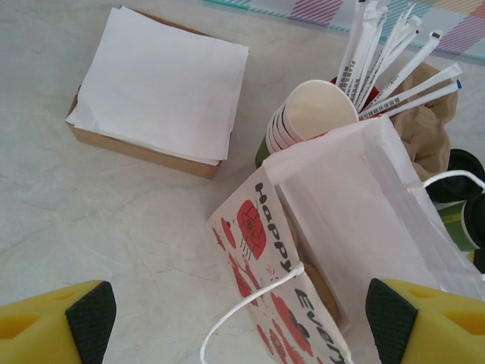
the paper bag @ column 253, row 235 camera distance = 248mm
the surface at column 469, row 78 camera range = 667mm
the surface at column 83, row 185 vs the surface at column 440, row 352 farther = the surface at column 83, row 185
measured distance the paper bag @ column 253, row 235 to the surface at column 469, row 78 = 717mm
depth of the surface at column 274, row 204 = 195mm
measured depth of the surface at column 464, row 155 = 507mm
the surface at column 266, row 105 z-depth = 519mm
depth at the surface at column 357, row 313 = 377mm
